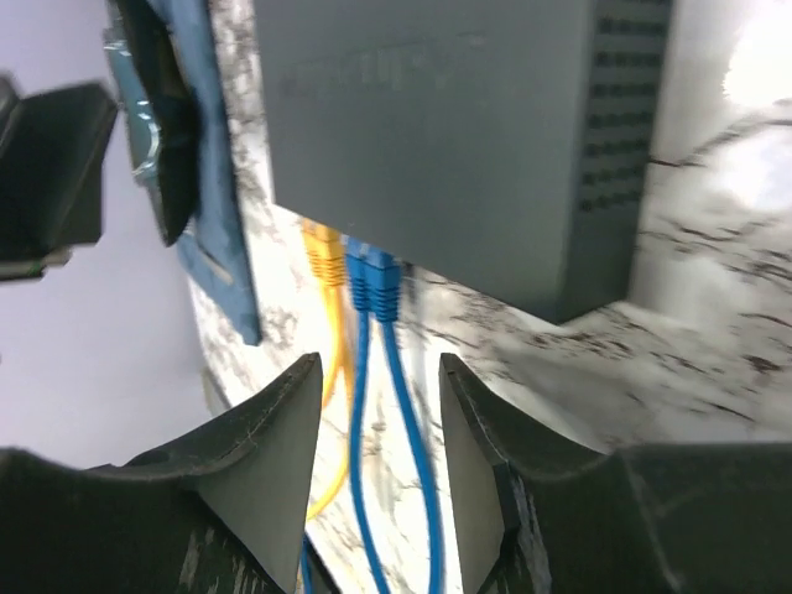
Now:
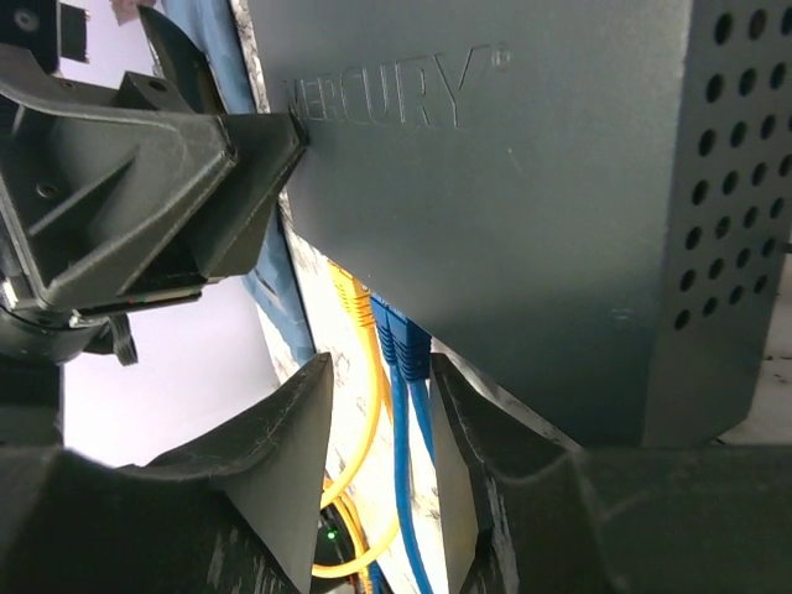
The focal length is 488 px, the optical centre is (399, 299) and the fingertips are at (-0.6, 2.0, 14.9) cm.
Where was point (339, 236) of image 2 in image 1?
[325, 190]
